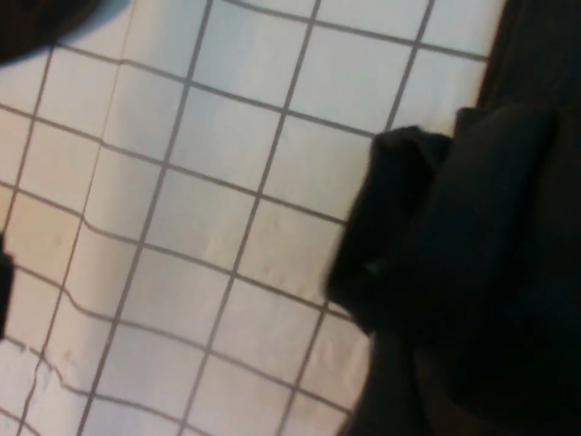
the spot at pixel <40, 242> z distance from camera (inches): 11.7
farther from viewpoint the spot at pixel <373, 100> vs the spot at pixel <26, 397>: spot at pixel <26, 397>
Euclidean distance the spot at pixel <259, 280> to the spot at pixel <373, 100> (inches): 3.8
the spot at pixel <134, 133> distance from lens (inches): 10.5
